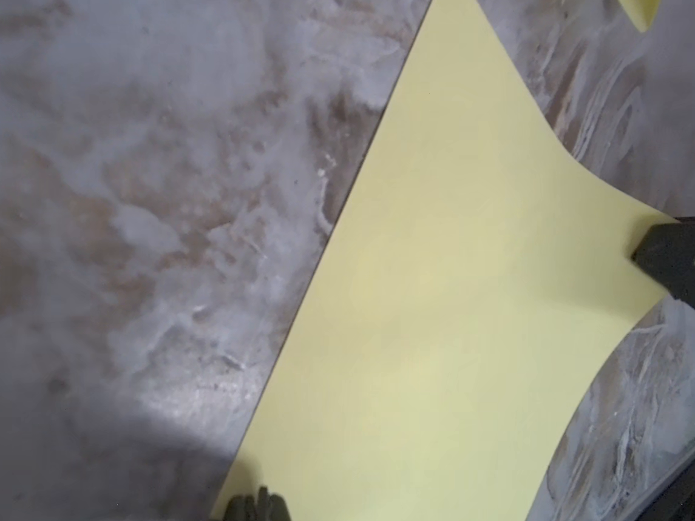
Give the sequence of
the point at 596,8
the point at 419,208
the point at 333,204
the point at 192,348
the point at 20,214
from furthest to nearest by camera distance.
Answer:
the point at 596,8
the point at 419,208
the point at 333,204
the point at 192,348
the point at 20,214

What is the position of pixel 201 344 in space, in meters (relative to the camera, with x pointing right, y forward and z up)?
(-0.031, 0.080, -0.017)

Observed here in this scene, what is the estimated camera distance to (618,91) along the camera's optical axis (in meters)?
0.198

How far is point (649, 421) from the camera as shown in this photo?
11.05 inches

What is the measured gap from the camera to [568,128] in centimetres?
17.4

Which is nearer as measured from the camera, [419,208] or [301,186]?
[301,186]

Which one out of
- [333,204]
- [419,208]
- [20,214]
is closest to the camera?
[20,214]

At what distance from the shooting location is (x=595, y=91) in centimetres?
18.5

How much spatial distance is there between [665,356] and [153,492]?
303mm

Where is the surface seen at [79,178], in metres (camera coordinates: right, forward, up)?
(-0.045, 0.062, 0.013)

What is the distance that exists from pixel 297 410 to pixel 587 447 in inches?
7.25

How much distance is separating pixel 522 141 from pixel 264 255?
0.104m

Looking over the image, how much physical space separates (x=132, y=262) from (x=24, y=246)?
0.057 feet

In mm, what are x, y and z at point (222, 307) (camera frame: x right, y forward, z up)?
(-27, 83, -9)

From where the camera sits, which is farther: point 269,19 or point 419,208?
point 419,208

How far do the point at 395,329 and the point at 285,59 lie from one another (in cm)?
7.2

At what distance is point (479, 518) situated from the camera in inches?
6.43

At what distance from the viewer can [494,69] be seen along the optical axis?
13.9 cm

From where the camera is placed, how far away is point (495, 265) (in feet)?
0.495

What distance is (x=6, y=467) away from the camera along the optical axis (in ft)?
0.186

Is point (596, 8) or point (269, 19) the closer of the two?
point (269, 19)

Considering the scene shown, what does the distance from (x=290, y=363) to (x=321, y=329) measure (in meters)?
0.011

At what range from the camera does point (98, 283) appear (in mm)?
65
